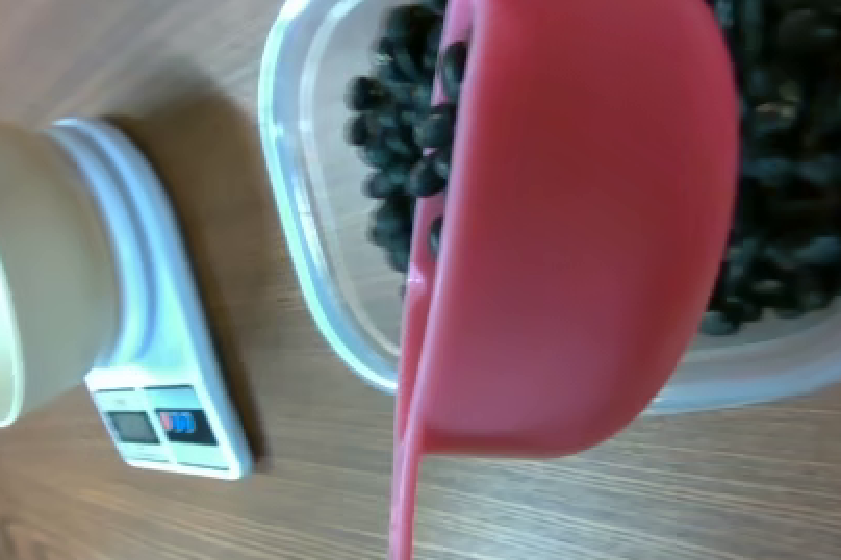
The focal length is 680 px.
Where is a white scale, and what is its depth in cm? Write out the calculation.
Pixel: (153, 382)
Edge pixels: (73, 119), (186, 474)
Size in the image = sqrt((186 - 73)^2 + (474 - 119)^2) = 373 px
Real size: about 21.6 cm
Distance from the camera = focal length * real size / size in the image = 680 * 21.6 / 373 = 39.4 cm
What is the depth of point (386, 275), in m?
0.210
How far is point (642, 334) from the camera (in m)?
0.085
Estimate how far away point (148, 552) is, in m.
0.561
